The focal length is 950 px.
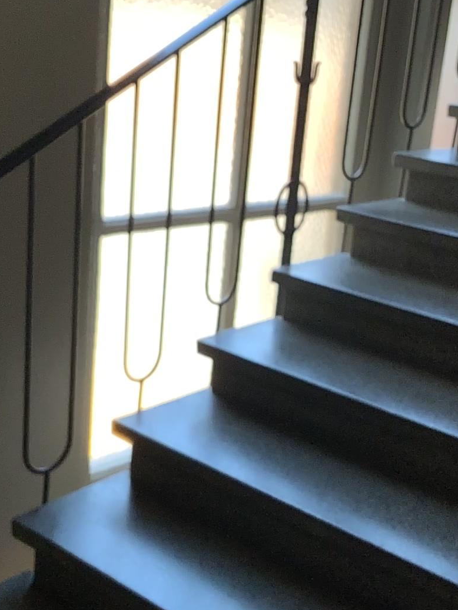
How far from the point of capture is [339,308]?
2727mm

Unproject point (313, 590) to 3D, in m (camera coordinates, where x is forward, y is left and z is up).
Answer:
(2.06, -0.18, -0.62)

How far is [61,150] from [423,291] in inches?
43.4

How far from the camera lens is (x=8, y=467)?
2624 mm

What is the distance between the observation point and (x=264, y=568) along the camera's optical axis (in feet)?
6.98

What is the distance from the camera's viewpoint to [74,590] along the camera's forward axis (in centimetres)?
217

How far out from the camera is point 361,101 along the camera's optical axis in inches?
148

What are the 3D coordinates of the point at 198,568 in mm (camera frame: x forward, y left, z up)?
(2111, 67, -584)

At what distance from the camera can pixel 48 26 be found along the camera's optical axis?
7.76 feet

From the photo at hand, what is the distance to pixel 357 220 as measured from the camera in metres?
3.00

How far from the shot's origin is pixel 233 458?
2339 mm

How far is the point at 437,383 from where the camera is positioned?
8.17 feet

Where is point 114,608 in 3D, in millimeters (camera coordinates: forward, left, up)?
(2116, 253, -672)

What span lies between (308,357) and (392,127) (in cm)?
144
